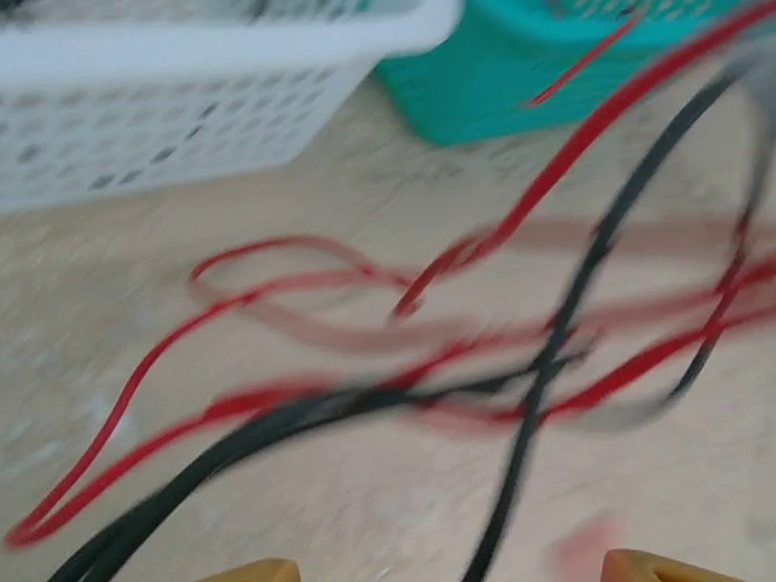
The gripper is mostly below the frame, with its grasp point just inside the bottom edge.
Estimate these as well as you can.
| required gripper move to reach the white basket seen at column 249, row 92 | left 6.6 cm, up 6.6 cm, forward 14.7 cm |
| remaining TCP advance to the teal basket seen at column 463, row 92 | 24.1 cm |
| the teal basket seen at column 463, row 92 vertical offset from gripper line, gripper frame | up 6.4 cm |
